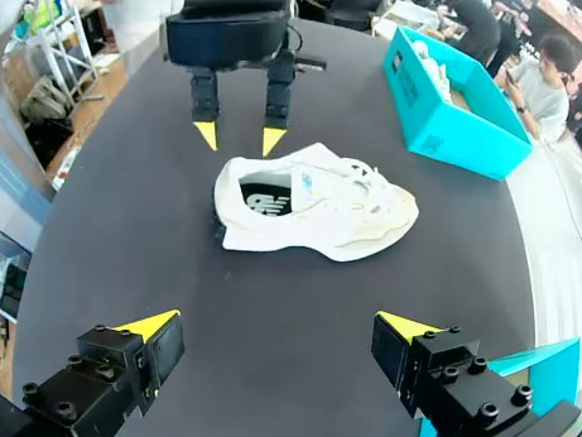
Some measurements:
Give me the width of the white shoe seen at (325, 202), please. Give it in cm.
13.1 centimeters
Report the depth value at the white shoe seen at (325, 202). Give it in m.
0.280 meters
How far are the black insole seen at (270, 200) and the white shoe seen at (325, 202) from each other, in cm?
8.8 centimeters
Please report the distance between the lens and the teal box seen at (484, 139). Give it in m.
0.396 meters
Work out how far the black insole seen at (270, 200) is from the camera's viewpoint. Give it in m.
0.344 meters
